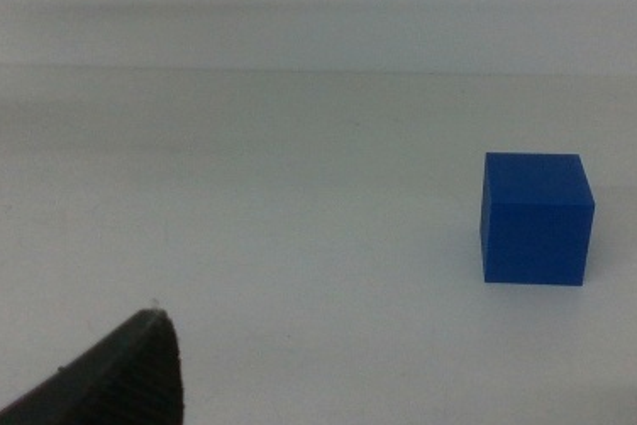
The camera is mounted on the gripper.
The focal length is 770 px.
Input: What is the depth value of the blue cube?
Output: 36.7 centimeters
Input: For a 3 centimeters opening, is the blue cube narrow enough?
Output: No
